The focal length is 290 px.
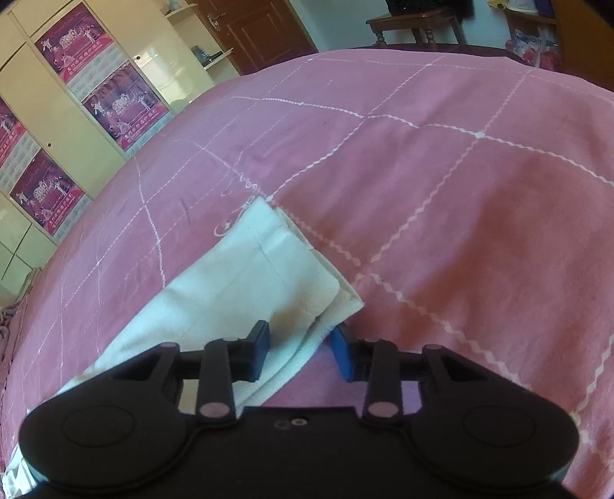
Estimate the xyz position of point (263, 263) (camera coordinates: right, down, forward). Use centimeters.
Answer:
(-2.6, 0.1, 19.5)

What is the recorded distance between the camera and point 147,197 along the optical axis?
48.6 centimetres

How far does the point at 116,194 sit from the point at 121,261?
0.523 meters

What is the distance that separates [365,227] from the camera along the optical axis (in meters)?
0.188

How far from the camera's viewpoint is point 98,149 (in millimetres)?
1332

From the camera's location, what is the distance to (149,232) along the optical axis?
0.399m

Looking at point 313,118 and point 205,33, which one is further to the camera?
point 205,33

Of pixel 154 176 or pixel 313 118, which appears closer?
pixel 313 118

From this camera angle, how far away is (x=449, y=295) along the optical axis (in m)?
0.133

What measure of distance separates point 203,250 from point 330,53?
0.498m

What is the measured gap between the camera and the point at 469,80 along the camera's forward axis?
23.4cm

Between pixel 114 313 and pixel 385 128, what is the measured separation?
396 millimetres

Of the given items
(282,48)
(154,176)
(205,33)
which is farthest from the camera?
(282,48)

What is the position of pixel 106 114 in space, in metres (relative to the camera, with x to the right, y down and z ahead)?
(-1.180, -0.891, 1.263)

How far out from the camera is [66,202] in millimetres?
1333

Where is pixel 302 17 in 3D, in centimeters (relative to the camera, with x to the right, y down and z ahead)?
(0.5, -227.5, 194.4)

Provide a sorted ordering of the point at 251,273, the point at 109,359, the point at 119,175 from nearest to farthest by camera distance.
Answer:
the point at 251,273
the point at 109,359
the point at 119,175

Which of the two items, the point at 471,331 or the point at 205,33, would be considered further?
the point at 205,33

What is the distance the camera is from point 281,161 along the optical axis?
31.5 centimetres

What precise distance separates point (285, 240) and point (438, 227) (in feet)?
0.327

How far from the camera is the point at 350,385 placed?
5.17 inches

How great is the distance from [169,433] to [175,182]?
0.485 meters

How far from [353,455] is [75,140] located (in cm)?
196.2
